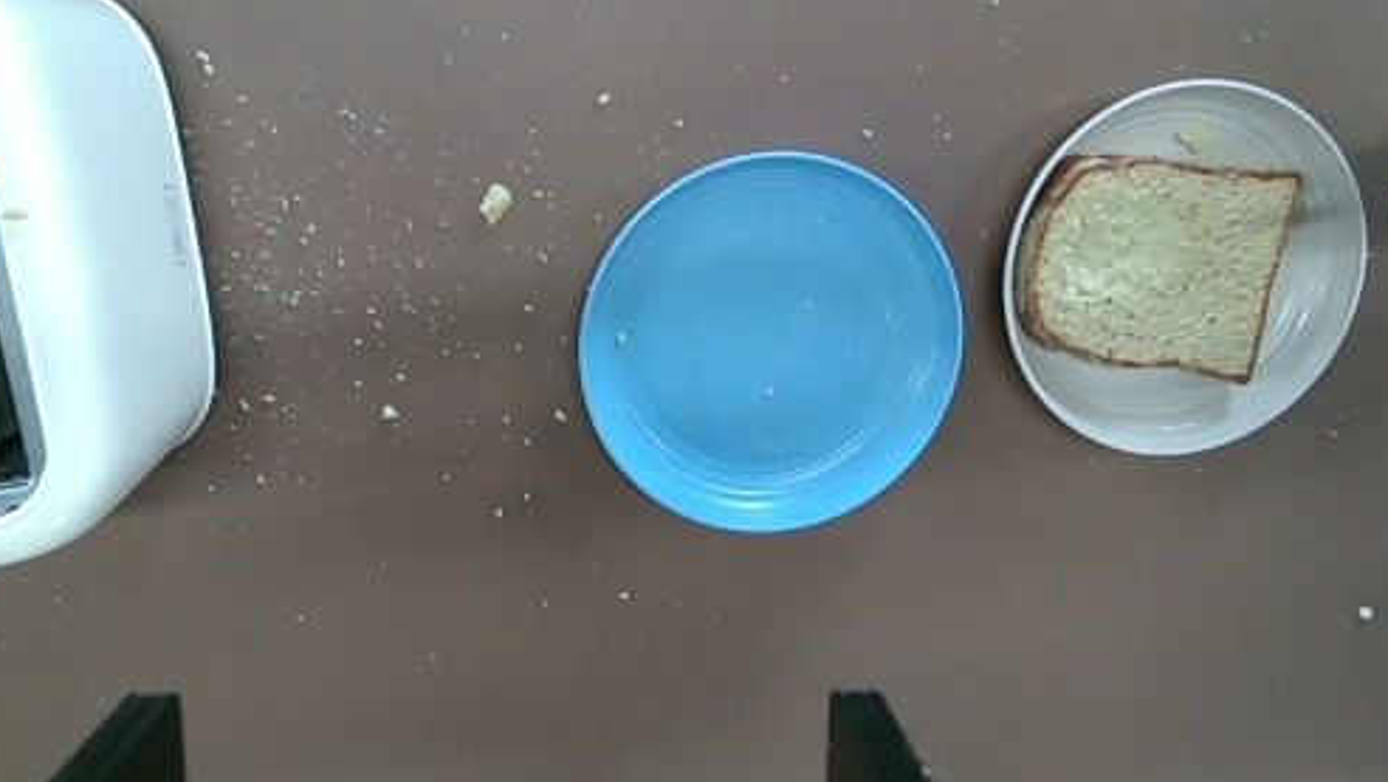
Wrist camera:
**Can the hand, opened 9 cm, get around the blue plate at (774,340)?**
No

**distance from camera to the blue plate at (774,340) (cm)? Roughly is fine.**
57 cm

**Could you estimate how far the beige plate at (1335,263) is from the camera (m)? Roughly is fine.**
0.58 m

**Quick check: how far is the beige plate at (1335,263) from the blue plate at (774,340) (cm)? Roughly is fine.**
30 cm

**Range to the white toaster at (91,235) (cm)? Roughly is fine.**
40 cm

